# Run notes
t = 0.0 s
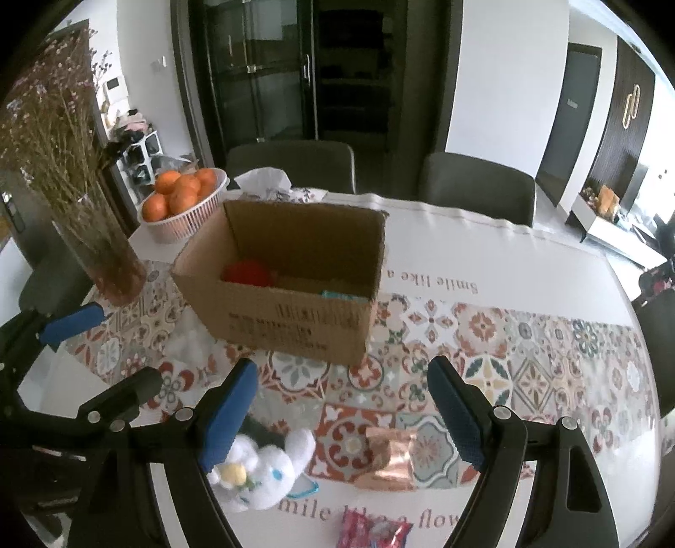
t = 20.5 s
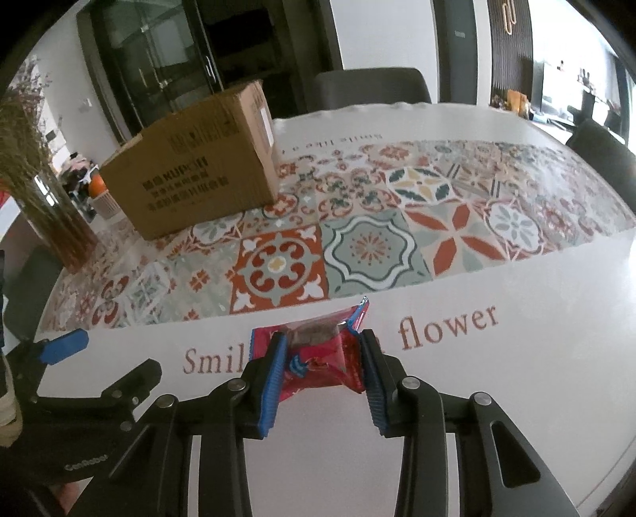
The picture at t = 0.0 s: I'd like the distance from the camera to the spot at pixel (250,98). The spot at pixel (250,98) sits about 1179 millimeters away.
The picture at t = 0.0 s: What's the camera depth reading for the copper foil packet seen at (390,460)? It's roughly 233 millimeters from the lens.
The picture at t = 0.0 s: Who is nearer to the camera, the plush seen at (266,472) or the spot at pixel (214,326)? The plush seen at (266,472) is closer.
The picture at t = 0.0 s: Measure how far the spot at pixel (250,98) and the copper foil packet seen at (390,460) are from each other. I'd say 1748 millimeters.
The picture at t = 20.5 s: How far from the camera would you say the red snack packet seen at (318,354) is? 104 millimeters.
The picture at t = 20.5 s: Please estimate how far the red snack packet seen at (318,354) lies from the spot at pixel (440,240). It comes to 182 millimeters.
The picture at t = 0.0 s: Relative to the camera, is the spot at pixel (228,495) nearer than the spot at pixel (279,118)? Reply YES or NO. YES
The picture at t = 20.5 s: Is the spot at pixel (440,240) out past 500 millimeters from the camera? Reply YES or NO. NO
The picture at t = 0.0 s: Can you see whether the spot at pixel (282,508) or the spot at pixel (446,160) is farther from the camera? The spot at pixel (446,160) is further.
